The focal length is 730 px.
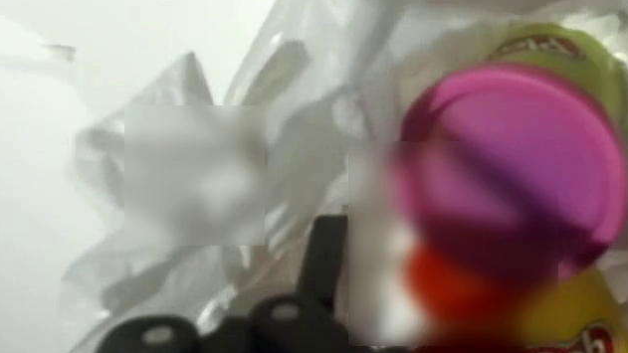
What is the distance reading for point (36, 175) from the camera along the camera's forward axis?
0.313 meters

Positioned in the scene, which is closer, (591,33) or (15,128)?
(591,33)

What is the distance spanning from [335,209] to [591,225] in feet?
0.188

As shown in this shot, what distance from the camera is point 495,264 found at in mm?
159

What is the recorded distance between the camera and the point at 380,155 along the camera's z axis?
0.552 ft

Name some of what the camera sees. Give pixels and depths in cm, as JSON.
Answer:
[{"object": "yellow tub", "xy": [589, 344], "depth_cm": 18.0}, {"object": "pink lid", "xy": [528, 156], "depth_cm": 14.6}]

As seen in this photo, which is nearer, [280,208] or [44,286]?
[280,208]

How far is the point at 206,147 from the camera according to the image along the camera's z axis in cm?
14.6

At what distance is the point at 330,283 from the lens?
12.8 cm

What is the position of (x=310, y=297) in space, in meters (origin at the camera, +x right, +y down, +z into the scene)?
(0.000, 0.020, 0.123)

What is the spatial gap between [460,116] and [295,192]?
39 mm

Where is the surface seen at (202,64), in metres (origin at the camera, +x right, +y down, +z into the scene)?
(-0.036, -0.037, 0.245)

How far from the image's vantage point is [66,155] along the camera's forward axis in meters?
0.298

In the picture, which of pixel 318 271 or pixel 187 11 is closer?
pixel 318 271

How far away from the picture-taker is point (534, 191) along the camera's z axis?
0.489 feet

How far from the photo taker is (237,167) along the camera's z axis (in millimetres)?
150

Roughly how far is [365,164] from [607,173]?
55mm

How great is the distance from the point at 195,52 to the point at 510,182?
13.0 centimetres
